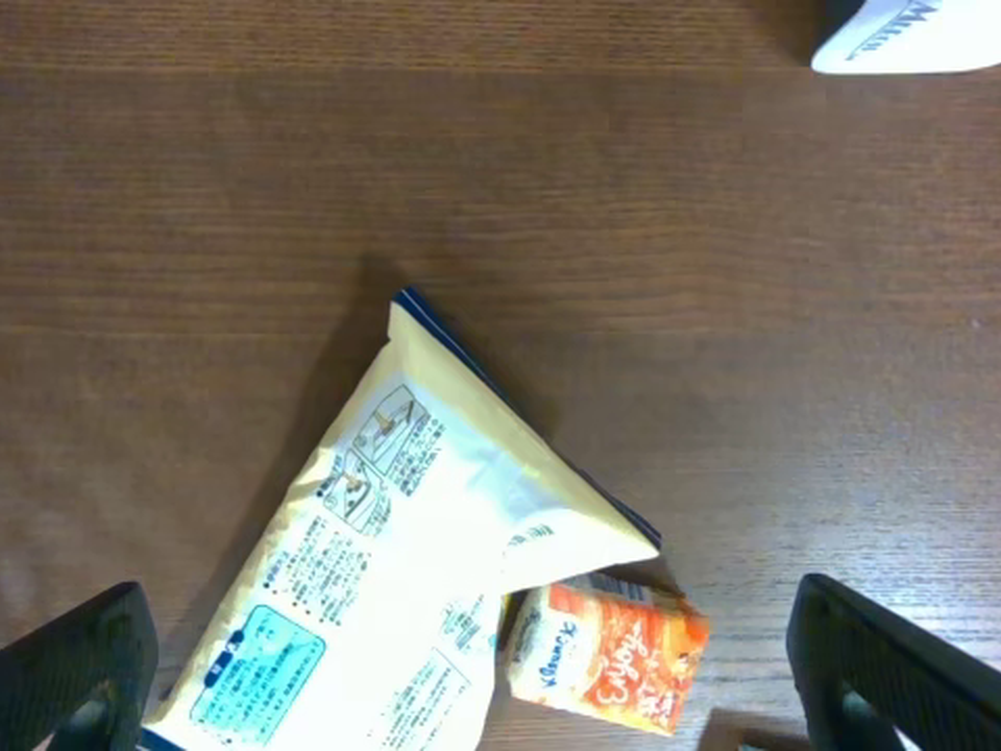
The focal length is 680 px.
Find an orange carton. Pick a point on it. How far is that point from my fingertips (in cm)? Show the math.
Where the fingertips would meet: pixel (470, 616), depth ≈ 9.5 cm
Orange carton: pixel (607, 645), depth ≈ 27.8 cm
Forward = object depth − fingertip depth = 27.8 − 9.5 = 18.3 cm
Right of the fingertips ≈ 5.5 cm
Down from the fingertips ≈ 7.7 cm
Straight-line distance = √(forward² + right² + down²) = √(18.3² + 5.5² + 7.7²) = 20.6 cm
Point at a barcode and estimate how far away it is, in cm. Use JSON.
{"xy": [635, 595], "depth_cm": 28.5}
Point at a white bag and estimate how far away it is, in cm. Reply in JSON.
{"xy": [441, 514], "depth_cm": 23.8}
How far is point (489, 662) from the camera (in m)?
0.25
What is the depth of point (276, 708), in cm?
27.4
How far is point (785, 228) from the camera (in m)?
0.29
